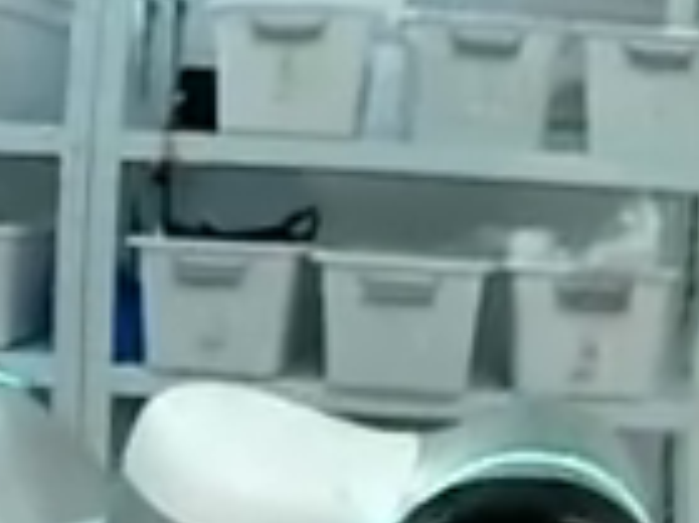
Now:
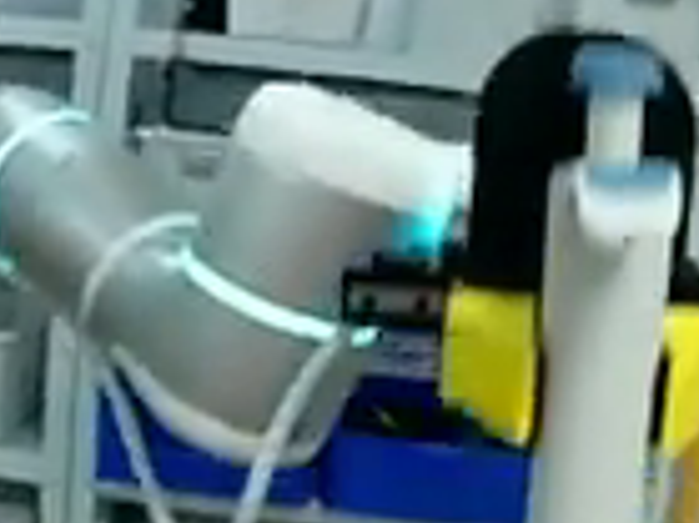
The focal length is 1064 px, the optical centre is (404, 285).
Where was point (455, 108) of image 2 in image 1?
[464, 195]
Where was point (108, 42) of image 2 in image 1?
[93, 146]
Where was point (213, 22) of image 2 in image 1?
[204, 117]
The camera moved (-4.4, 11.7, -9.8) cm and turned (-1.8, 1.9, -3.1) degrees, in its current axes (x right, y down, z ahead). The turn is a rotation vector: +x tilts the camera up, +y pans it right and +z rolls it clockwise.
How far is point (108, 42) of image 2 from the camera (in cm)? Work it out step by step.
Match in image 1: (93, 146)
Lens distortion: too large to triangulate
Depth ≈ 186.9 cm
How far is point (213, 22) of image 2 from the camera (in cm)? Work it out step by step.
Match in image 1: (204, 117)
Lens distortion: too large to triangulate
Depth ≈ 209.3 cm
